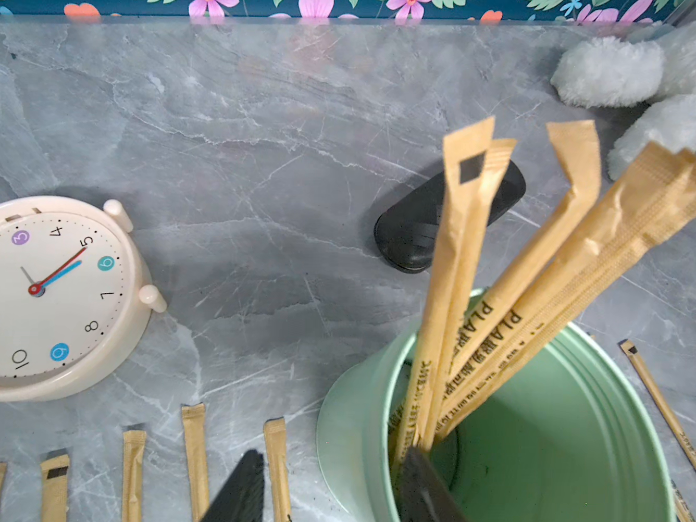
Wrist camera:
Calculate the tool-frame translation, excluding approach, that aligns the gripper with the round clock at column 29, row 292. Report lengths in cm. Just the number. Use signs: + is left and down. (+19.7, +2.7)
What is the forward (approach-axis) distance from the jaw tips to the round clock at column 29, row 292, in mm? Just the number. 130
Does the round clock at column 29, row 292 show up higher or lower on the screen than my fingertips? higher
